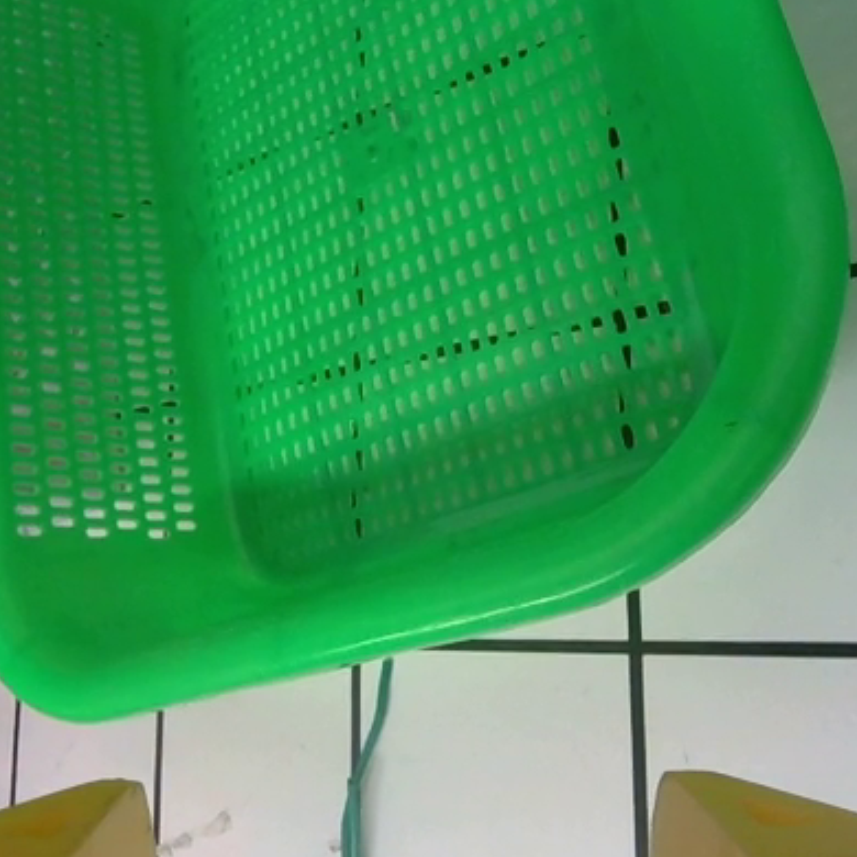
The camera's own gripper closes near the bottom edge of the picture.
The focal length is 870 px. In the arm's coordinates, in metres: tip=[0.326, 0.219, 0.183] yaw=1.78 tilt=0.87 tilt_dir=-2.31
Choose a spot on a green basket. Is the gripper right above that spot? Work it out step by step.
Green basket: at (390, 304)
Where the gripper would land: (763, 736)
Error right in the picture ≈ -0.108 m
Error up in the picture ≈ 0.149 m
Picture right, in the arm's axes = (cos(yaw), sin(yaw)) = (cos(1.78), sin(1.78)) = (-0.208, 0.978)
Picture up, in the arm's axes = (-sin(yaw), cos(yaw)) = (-0.978, -0.208)
Move = error right * picture right + error up * picture up = -0.108 * (-0.208, 0.978) + 0.149 * (-0.978, -0.208) = (-0.123, -0.137) m
New position = tip + move = (0.326, 0.219) + (-0.123, -0.137) = (0.203, 0.082) m
Length of the move = sqrt((-0.123)^2 + (-0.137)^2) = 0.184 m
Lined up (within 0.02 m)? 0.184 >= 0.02, so no
